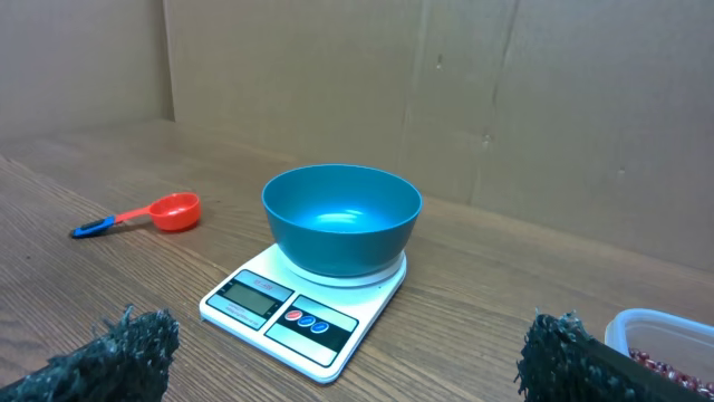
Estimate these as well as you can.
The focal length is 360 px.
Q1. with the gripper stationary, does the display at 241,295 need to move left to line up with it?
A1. No.

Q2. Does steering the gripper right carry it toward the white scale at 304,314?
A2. No.

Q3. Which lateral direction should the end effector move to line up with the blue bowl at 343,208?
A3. Left.

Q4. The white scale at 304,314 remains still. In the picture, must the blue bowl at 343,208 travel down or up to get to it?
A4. Down.

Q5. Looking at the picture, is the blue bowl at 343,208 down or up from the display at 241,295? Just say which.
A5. Up.

